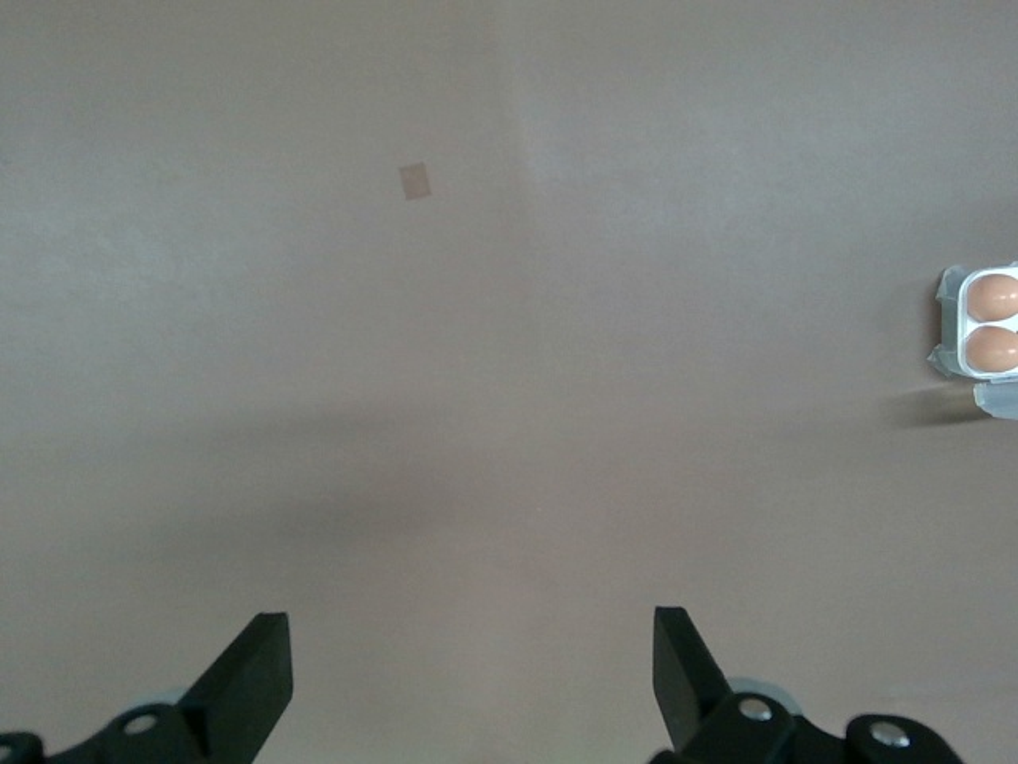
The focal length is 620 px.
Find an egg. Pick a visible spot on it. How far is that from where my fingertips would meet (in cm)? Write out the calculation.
Where the fingertips would meet: at (475, 622), depth ~ 16.4 cm
Egg: at (991, 293), depth ~ 53.0 cm
Ahead = object depth - fingertip depth = 53.0 - 16.4 = 36.6 cm
Right of the fingertips ~ 42.5 cm
Down from the fingertips ~ -14.5 cm
Total distance = sqrt(ahead**2 + right**2 + down**2) = sqrt(36.6**2 + 42.5**2 + (-14.5)**2) = 57.9 cm
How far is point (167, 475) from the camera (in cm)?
60.4
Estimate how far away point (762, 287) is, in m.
0.575
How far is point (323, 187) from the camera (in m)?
0.560
